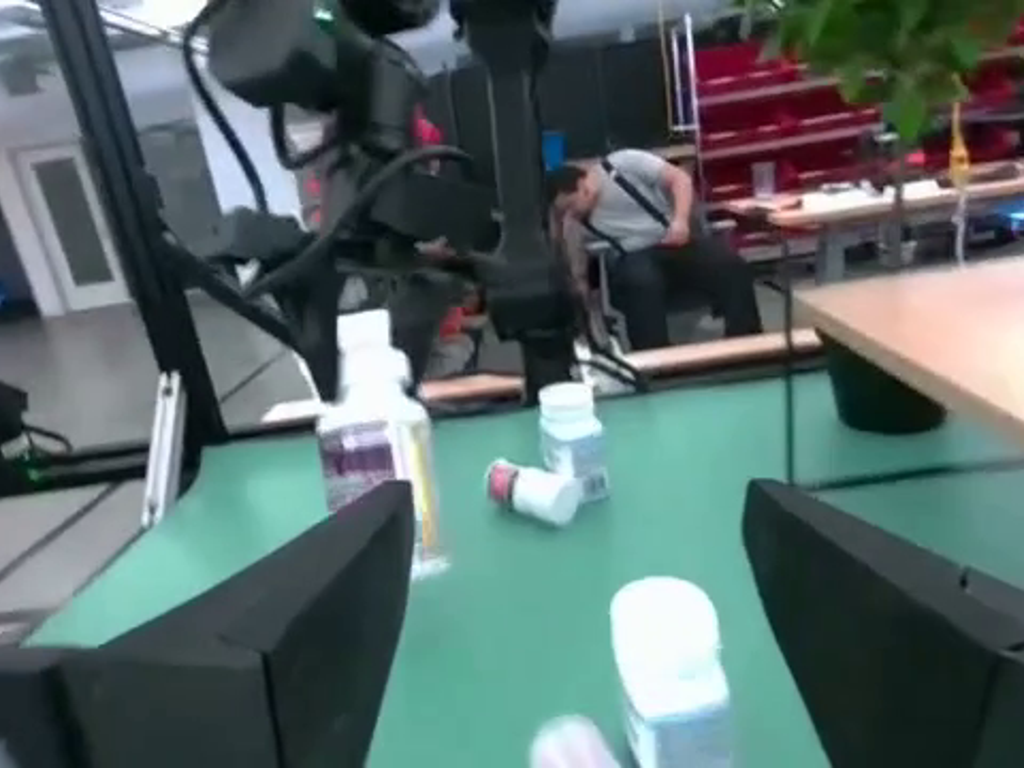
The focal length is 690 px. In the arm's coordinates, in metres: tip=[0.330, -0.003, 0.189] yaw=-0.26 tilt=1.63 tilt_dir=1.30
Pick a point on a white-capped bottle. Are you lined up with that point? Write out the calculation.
White-capped bottle: at (372, 425)
Where the gripper would land if lowered vertically: below the image
Offset right in the image ~ -0.094 m
Offset up in the image ~ 0.237 m
Image right, in the arm's axes = (cos(yaw), sin(yaw)) = (cos(-0.26), sin(-0.26)) = (0.966, -0.257)
Image up, in the arm's axes = (-sin(yaw), cos(yaw)) = (0.257, 0.966)
Move = offset right * image right + offset up * image up = -0.094 * (0.966, -0.257) + 0.237 * (0.257, 0.966) = (-0.030, 0.253) m
Target = tip + move = (0.330, -0.003) + (-0.030, 0.253) = (0.300, 0.250) m
Length of the move = sqrt((-0.030)**2 + 0.253**2) = 0.255 m
Lined up (within 0.02 m)? 0.255 >= 0.02, so no
